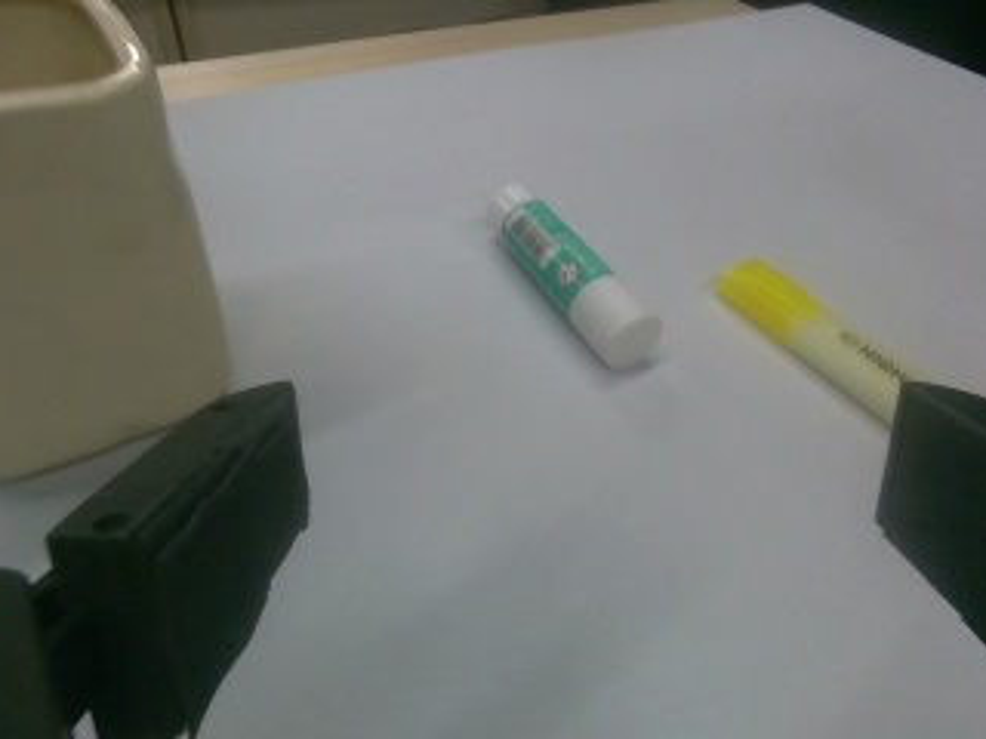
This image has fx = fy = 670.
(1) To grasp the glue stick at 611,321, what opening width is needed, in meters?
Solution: About 0.024 meters.
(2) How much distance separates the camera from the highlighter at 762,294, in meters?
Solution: About 0.275 meters.
